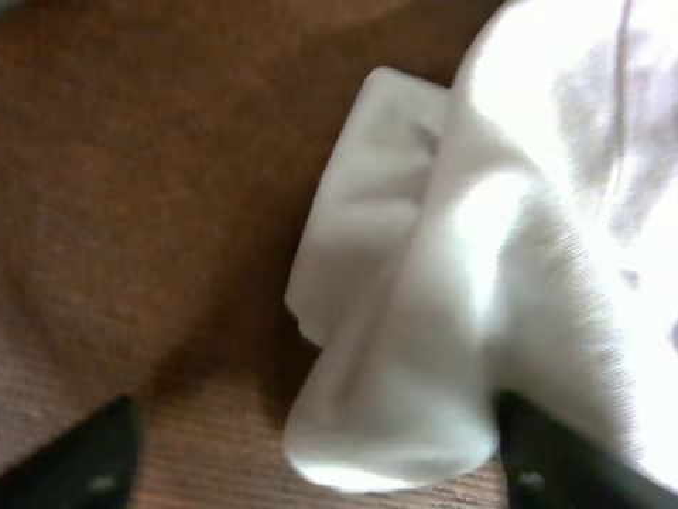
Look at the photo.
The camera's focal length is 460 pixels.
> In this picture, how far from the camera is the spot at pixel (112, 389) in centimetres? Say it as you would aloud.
Ten centimetres
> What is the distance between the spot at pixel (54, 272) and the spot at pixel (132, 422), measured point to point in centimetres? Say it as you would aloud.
Four centimetres
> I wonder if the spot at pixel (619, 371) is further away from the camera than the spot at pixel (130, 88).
No
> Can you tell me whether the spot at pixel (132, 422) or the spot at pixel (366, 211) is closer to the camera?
The spot at pixel (132, 422)
